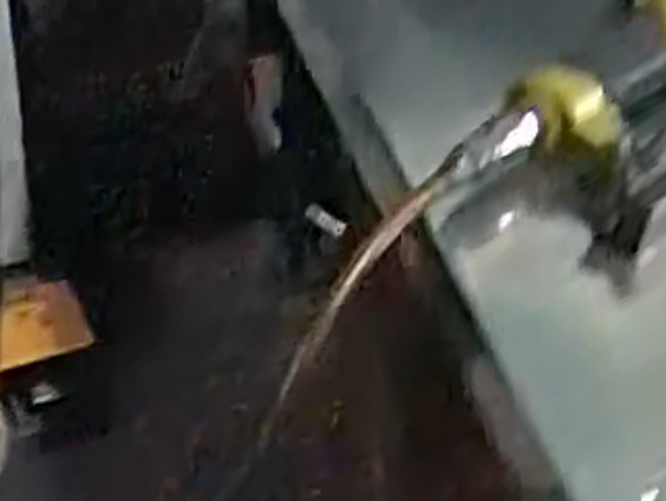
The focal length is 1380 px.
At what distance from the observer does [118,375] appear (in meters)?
1.355

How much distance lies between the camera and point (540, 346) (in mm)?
629

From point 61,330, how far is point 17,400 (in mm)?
128

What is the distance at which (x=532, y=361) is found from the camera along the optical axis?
625 mm

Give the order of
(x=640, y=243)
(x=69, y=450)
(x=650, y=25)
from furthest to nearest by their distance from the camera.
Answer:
(x=69, y=450)
(x=650, y=25)
(x=640, y=243)

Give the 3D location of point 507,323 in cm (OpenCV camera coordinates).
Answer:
(7.9, 3.3, 62.7)

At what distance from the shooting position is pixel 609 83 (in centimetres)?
67.5

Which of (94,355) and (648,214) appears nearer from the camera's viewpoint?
(648,214)

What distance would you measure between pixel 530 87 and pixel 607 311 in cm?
10.9

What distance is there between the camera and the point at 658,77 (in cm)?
70.1

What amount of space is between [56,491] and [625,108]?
0.851 metres

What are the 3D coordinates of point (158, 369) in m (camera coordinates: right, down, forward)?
(-0.176, 0.120, 1.375)

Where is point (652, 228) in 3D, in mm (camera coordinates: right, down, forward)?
(141, -9, 621)

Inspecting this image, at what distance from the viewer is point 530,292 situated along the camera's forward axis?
62.9 cm

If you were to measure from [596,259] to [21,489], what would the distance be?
33.18 inches

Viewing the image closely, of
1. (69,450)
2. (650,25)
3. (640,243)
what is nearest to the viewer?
(640,243)

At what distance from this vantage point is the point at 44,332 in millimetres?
1443

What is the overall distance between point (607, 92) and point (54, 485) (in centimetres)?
84.8

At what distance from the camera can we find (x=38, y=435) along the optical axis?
1362mm

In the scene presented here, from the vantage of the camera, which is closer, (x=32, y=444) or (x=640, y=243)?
(x=640, y=243)

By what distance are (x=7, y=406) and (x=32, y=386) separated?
0.107 ft

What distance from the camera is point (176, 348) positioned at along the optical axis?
1375 mm
